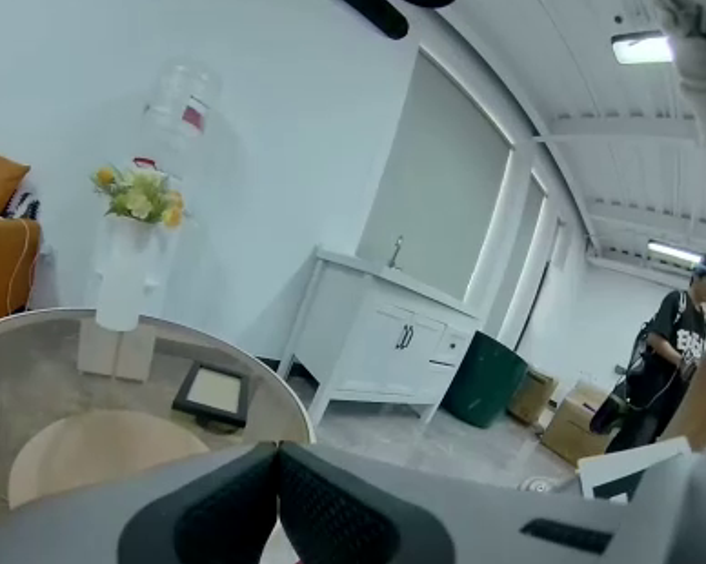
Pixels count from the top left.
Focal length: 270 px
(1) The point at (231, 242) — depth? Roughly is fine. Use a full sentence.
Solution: From where the picture was taken, the point at (231, 242) is about 49 inches away.
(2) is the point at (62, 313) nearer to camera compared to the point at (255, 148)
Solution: yes
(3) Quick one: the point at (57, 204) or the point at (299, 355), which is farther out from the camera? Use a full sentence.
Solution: Of the point at (299, 355) and the point at (57, 204), the more distant from the viewpoint is the point at (299, 355).
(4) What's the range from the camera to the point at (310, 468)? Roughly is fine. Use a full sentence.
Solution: The camera is separated from the point at (310, 468) by 3 inches.
